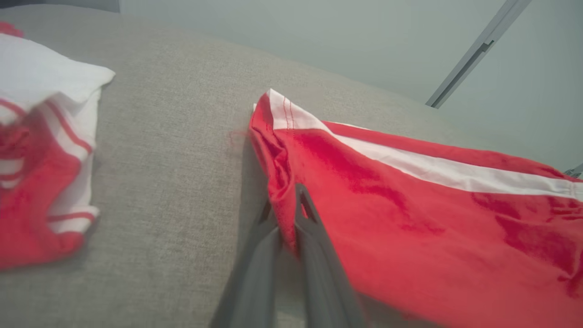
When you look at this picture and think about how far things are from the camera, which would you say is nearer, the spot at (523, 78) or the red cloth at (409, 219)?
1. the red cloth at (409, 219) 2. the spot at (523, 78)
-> 1
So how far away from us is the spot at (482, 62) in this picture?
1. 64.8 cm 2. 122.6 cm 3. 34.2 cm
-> 1
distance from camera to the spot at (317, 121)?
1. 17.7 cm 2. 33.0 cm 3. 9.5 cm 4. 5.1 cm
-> 1
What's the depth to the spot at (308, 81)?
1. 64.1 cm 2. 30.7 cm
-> 2
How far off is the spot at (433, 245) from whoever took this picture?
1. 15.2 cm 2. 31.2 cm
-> 1
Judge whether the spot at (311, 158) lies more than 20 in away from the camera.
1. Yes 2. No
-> 2
